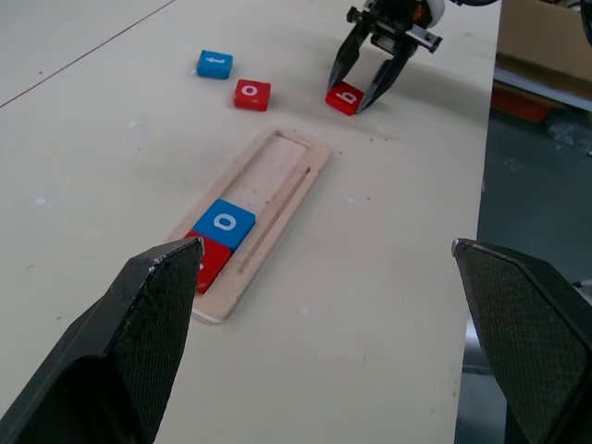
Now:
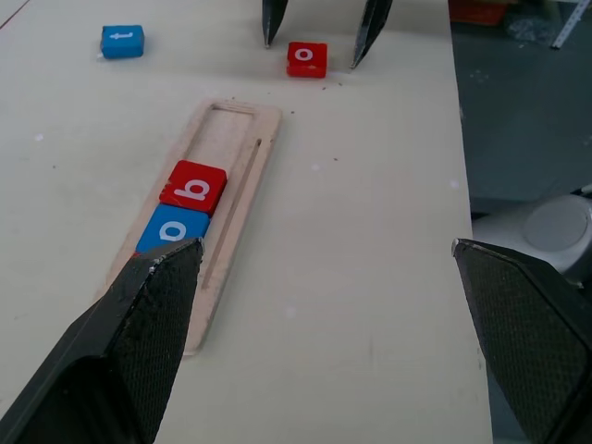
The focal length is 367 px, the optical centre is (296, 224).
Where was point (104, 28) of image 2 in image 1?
[203, 51]
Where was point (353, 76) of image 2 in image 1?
[397, 134]
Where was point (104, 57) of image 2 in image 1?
[197, 74]
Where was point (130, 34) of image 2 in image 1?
[222, 61]
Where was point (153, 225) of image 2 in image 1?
[210, 213]
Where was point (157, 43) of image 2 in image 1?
[241, 72]
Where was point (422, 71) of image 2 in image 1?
[457, 145]
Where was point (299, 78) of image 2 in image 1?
[352, 126]
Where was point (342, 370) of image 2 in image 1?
[338, 366]
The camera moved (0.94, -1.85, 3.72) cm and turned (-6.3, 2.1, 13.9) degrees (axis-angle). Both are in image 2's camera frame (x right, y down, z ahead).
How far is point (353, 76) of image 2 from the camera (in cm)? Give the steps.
Same point in image 1: (397, 134)
Lens distortion: small
With the camera's turn undone = (397, 134) rotated by (6.3, -2.1, -13.9) degrees = (356, 70)
Disparity in y = 70 - 76 = -6 px, too small to triangulate
Depth ≈ 27.6 cm
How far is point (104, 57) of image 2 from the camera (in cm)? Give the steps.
Same point in image 1: (197, 74)
Lens distortion: small
With the camera's turn undone = (197, 74) rotated by (6.3, -2.1, -13.9) degrees = (137, 55)
Disparity in x = 137 - 104 = 33 px
Pixels from centre = 137 - 296 = -159 px
Depth = (focal length * move right - pixels from centre * move ahead) / disparity = (367 * 0.94 - (-159) * 3.72) / 33 = (344.98 - (-591.48)) / 33 = 936.46 / 33 = 28.4 cm
